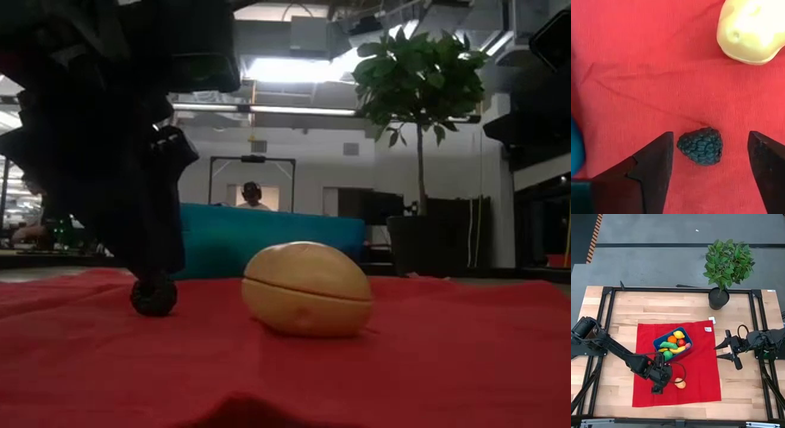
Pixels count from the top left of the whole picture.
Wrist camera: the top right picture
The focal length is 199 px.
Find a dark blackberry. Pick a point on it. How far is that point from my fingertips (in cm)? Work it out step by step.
Where the fingertips would meet: at (705, 140), depth: about 11.0 cm
Dark blackberry: at (701, 145), depth: about 11.7 cm
Ahead = object depth - fingertip depth = 11.7 - 11.0 = 0.7 cm
Right of the fingertips: about -0.2 cm
Down from the fingertips: about 0.4 cm
Total distance = sqrt(ahead^2 + right^2 + down^2) = sqrt(0.7^2 + (-0.2)^2 + 0.4^2) = 0.8 cm
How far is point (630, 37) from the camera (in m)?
0.137
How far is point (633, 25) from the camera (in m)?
0.138
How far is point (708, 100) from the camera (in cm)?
13.4
